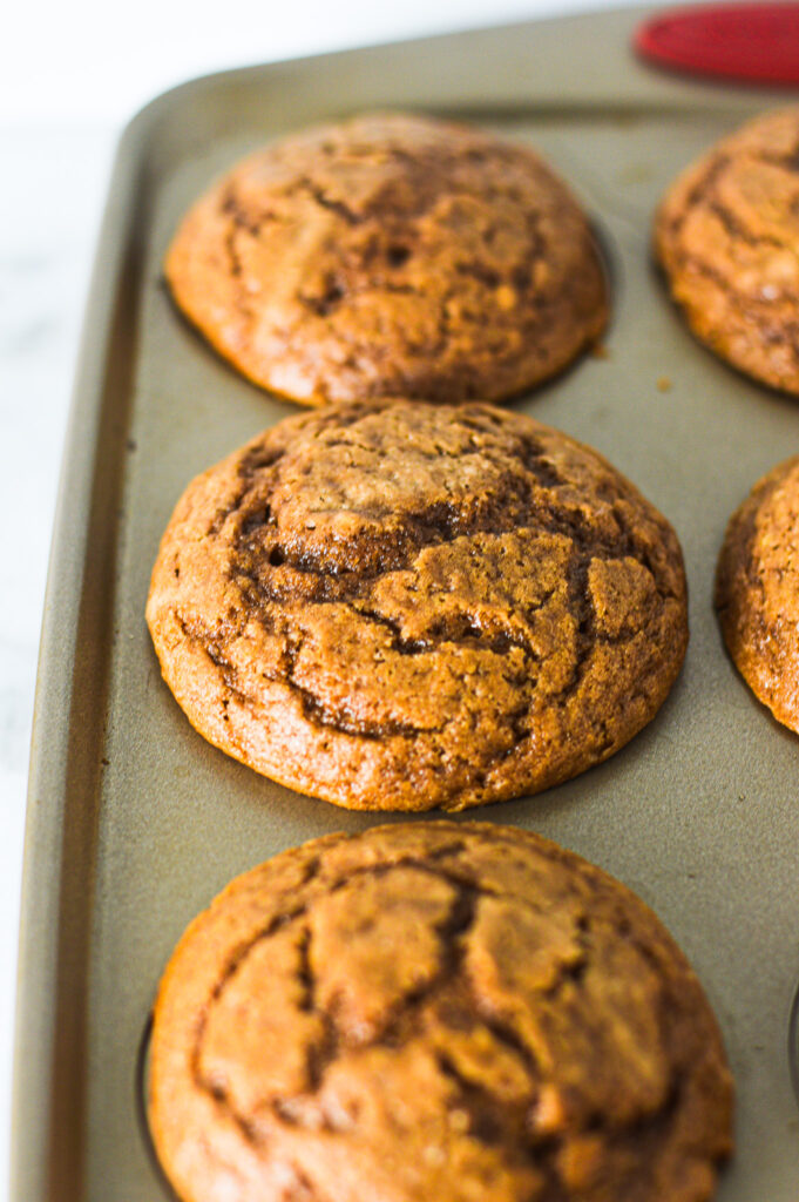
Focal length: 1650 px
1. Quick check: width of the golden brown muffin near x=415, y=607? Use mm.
Just about 79 millimetres.
